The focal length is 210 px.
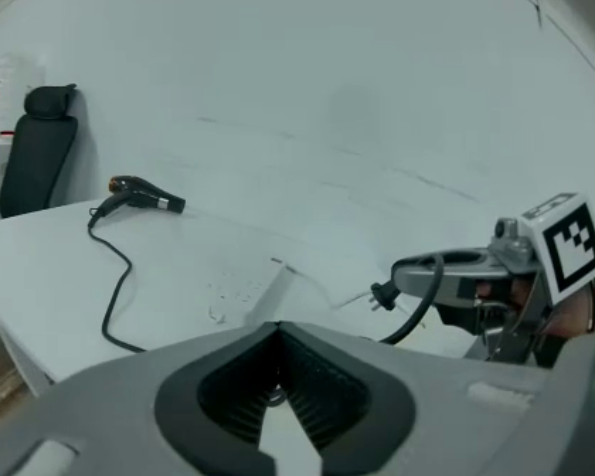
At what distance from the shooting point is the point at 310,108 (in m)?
0.569

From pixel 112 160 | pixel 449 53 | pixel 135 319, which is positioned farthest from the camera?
pixel 112 160

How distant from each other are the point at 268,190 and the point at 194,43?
581 mm

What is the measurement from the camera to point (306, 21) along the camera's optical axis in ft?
1.574

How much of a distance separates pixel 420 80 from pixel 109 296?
920 millimetres

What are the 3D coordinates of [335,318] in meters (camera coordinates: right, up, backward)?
(0.066, -0.139, -0.362)

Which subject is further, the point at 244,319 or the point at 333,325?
the point at 333,325

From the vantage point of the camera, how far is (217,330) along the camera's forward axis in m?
0.257

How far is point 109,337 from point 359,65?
2.715 feet

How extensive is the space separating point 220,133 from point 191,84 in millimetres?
208

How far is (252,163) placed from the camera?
24.56 inches

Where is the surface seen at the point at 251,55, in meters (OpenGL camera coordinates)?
(-0.137, 0.566, -0.520)

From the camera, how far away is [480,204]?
2.080 feet

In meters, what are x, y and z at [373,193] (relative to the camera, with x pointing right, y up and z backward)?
(0.237, 0.137, -0.640)

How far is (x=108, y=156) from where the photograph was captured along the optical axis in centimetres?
62.2

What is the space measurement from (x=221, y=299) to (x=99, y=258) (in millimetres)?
239

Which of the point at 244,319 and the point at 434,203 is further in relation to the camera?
the point at 434,203

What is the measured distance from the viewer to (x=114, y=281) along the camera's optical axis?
0.842 ft

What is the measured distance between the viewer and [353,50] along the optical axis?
507 millimetres

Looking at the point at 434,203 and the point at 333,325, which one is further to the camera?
the point at 434,203

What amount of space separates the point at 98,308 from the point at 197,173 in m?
0.536

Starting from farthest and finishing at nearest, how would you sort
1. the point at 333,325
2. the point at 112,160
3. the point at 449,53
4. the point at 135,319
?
the point at 112,160 > the point at 449,53 > the point at 333,325 > the point at 135,319

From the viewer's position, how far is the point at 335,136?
0.593 meters
